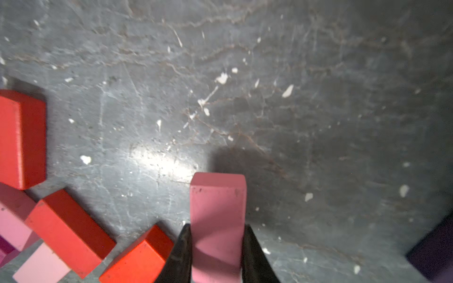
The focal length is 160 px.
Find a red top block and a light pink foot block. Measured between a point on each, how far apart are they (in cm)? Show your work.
Red top block: pixel (59, 220), depth ≈ 11.5 cm
Light pink foot block: pixel (217, 191), depth ≈ 8.7 cm
Gap across the image ≈ 11.8 cm
Depth gap = 11.5 - 8.7 = 2.8 cm
Distance = √(gap across the image² + depth gap²) = √(11.8² + 2.8²) = 12.1 cm
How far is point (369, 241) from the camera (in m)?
0.10
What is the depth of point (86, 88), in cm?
10.7
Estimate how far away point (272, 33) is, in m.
0.08
